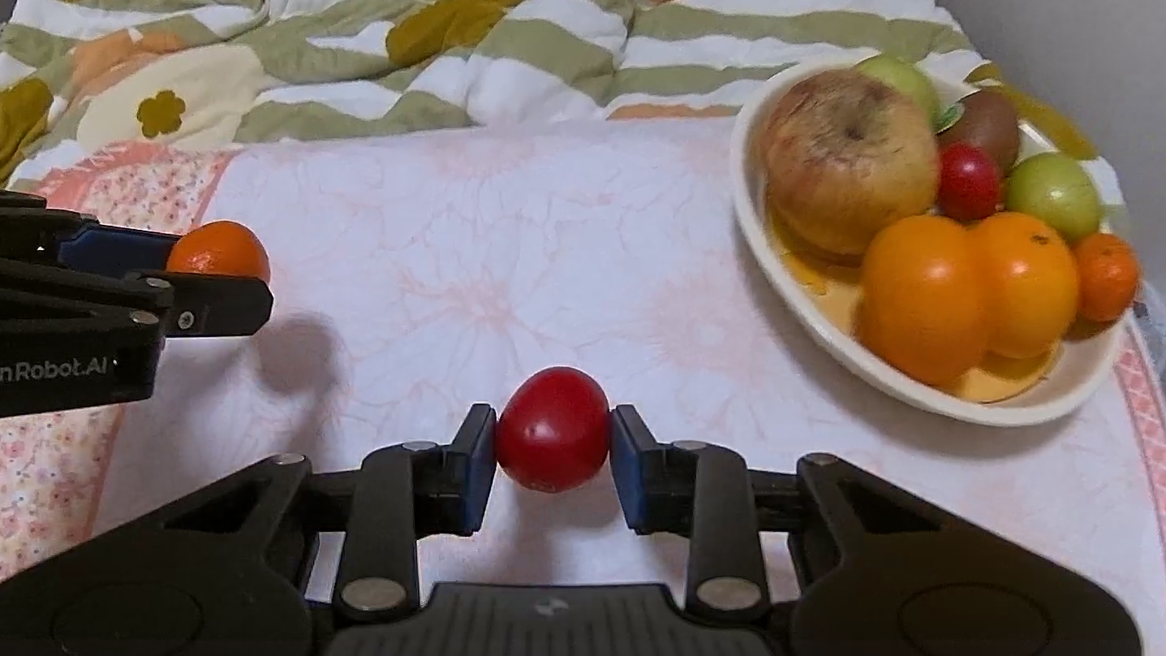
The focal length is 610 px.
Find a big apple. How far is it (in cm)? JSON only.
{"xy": [849, 161], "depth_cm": 19.2}
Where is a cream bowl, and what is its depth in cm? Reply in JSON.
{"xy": [784, 280], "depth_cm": 19.4}
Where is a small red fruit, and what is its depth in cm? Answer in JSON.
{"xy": [553, 429], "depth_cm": 13.2}
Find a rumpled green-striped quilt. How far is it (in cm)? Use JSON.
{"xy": [419, 19], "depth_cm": 67.4}
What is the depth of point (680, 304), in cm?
23.2
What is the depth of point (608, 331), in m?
0.227
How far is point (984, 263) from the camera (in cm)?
16.3
